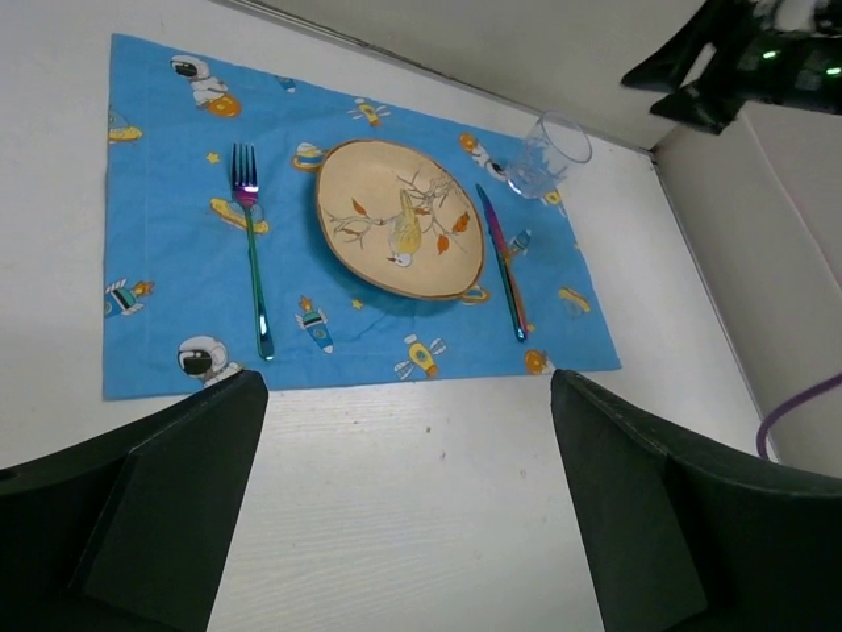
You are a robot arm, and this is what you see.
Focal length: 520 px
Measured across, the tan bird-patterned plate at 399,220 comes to 19.4cm.
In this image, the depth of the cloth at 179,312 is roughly 39.9cm.
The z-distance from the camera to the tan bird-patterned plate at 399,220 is 55.1cm.
